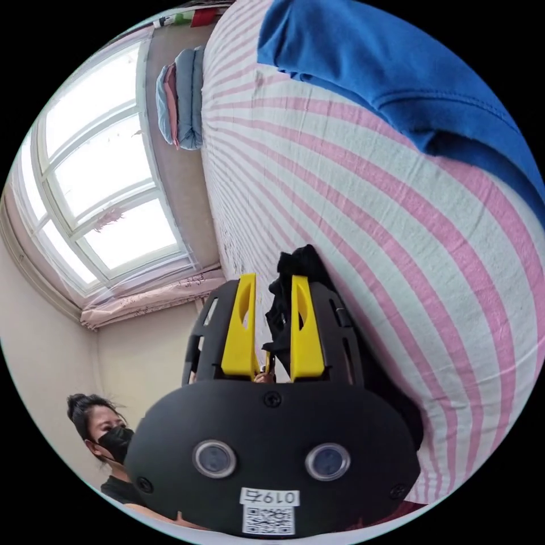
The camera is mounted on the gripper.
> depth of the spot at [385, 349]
13 cm.
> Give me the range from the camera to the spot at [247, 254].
Roughly 56 cm.
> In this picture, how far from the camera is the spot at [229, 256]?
Maybe 109 cm.
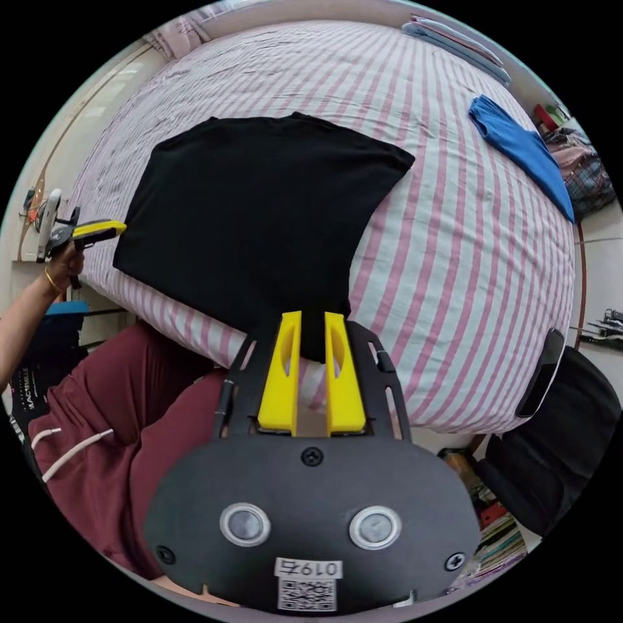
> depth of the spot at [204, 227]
23 cm.
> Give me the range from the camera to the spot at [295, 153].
Roughly 21 cm.
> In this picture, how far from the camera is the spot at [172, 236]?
Maybe 24 cm.
